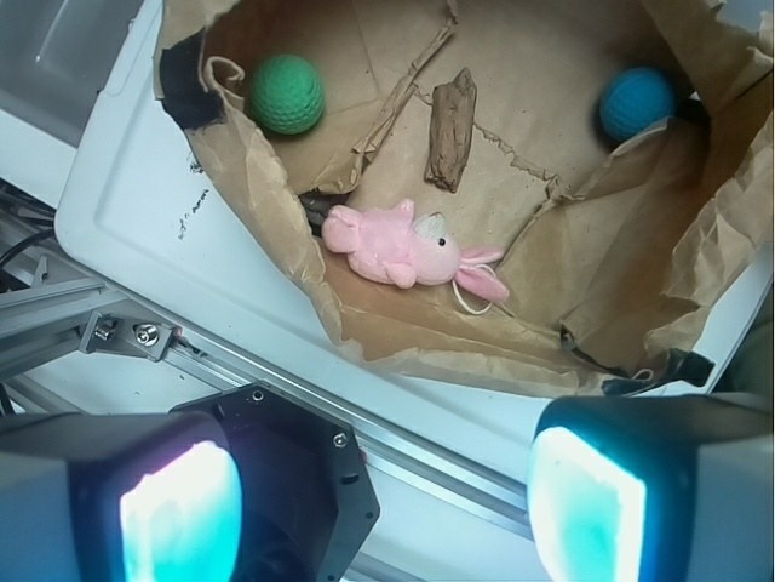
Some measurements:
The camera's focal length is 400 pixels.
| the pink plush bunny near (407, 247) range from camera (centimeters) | 21 |
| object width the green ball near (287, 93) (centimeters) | 4 |
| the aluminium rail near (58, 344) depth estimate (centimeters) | 21 |
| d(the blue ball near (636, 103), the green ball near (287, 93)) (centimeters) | 18 |
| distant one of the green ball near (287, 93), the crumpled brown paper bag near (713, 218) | green ball |
